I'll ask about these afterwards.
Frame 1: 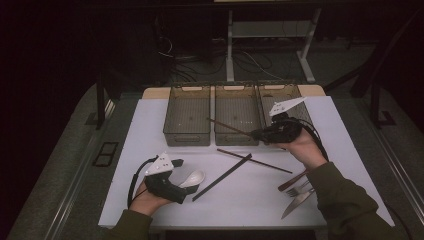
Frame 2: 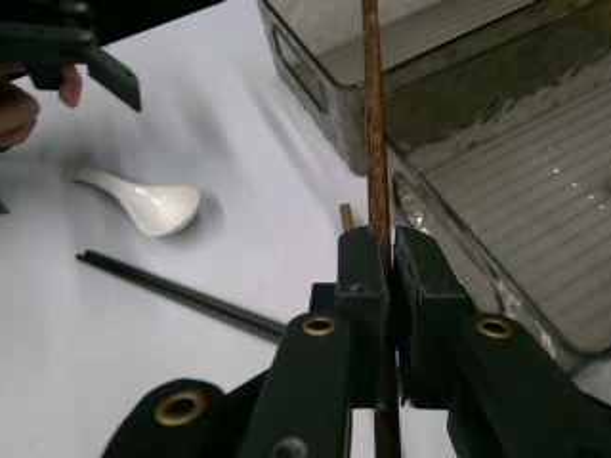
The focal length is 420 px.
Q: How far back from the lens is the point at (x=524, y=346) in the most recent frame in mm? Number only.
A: 61
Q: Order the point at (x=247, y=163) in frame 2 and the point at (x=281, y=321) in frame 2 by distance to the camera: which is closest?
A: point at (x=281, y=321) in frame 2
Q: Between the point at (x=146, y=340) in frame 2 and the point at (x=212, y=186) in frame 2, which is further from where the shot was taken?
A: point at (x=212, y=186) in frame 2
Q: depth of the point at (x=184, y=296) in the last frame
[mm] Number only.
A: 259
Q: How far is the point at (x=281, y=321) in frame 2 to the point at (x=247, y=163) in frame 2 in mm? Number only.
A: 132
